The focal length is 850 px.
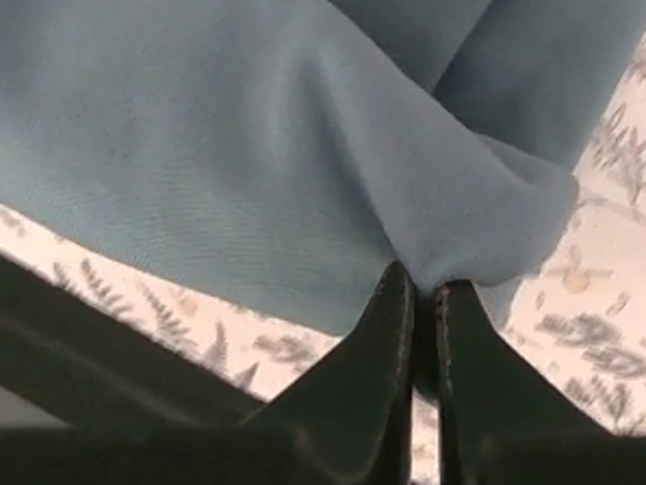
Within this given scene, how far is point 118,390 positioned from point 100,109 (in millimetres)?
324

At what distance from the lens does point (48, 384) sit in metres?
0.515

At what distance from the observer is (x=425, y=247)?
5.74 inches

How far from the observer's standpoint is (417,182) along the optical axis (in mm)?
150

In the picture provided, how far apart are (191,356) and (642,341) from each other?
0.736 ft

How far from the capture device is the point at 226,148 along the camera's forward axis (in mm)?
169

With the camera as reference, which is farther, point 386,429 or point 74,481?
point 386,429

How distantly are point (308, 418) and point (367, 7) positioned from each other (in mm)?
202

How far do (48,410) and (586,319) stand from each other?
1.129ft

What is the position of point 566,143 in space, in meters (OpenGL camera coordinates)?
(0.076, 0.031, -0.258)

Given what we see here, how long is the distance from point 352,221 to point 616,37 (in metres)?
0.128

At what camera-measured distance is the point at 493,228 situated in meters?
0.151

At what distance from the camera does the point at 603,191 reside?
28.2cm

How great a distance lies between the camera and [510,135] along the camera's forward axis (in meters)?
0.263

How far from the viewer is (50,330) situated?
0.479 metres

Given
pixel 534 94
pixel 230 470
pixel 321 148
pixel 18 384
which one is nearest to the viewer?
pixel 230 470

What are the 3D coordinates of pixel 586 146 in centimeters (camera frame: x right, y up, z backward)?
(8.3, 3.0, -26.1)

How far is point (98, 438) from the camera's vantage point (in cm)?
3.7

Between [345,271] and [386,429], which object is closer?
[386,429]

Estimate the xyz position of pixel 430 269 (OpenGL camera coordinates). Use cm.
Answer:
(1.8, -0.4, -13.9)

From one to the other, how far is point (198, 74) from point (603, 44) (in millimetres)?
126

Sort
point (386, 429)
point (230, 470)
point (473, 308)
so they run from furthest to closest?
1. point (473, 308)
2. point (386, 429)
3. point (230, 470)

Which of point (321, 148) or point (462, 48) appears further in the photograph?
point (462, 48)
